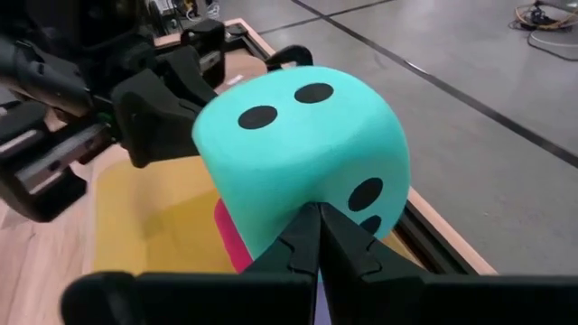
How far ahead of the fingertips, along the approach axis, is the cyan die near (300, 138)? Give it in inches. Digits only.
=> 0.2
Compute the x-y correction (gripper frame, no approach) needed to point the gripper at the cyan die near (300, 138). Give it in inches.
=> 0.3 to the left / 1.1 up
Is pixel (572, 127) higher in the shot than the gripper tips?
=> yes
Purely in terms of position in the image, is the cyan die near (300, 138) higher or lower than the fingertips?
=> higher
